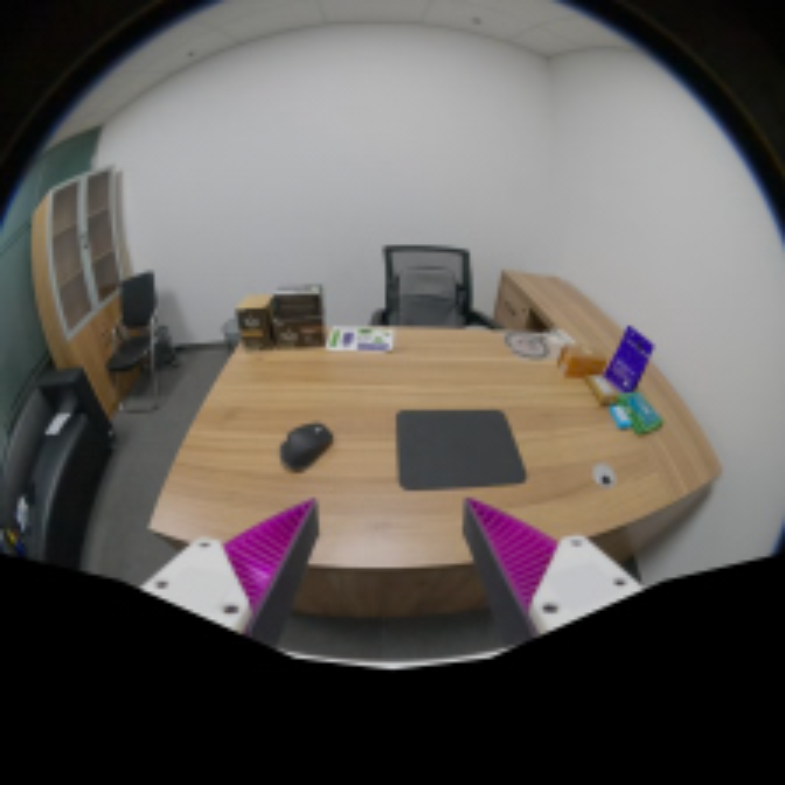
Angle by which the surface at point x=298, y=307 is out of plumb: 3 degrees
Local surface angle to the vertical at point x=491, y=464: 89 degrees
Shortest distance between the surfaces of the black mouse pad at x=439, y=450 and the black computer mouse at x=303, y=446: 12.7 cm
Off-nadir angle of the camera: 50 degrees
